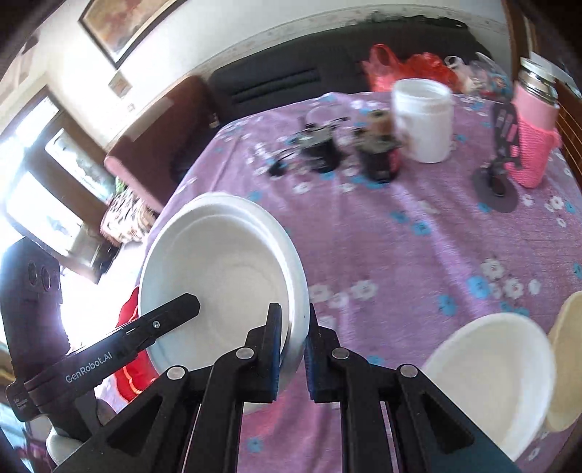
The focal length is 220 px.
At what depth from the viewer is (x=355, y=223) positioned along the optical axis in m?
0.258

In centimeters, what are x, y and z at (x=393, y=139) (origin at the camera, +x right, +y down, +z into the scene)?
(13.1, -13.9, 23.0)

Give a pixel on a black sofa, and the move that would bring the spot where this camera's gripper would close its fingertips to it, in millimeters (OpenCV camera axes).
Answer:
(327, 73), offset (219, -1004, 786)

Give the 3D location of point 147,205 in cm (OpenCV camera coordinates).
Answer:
(-100.1, -32.5, 134.5)

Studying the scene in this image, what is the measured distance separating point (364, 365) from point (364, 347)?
135 millimetres

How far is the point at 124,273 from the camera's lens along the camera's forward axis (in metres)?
1.903

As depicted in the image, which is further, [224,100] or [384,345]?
[224,100]

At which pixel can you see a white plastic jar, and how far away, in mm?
(424,120), 202 mm

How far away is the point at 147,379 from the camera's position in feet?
0.814

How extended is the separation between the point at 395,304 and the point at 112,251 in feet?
10.244

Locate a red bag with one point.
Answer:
(404, 69)

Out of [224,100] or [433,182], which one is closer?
[433,182]

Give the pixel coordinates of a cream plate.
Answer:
(566, 360)

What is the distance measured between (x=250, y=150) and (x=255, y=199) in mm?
167

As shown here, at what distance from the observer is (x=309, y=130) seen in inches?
11.79

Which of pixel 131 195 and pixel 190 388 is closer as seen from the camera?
pixel 190 388

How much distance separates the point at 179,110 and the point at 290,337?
5.478 ft

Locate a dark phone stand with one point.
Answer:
(500,182)

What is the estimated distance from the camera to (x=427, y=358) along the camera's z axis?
0.160 meters

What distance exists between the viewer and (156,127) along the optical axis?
3.518 feet

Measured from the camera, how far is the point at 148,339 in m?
0.120

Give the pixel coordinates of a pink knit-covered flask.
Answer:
(535, 131)

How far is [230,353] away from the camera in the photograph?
7.7 cm
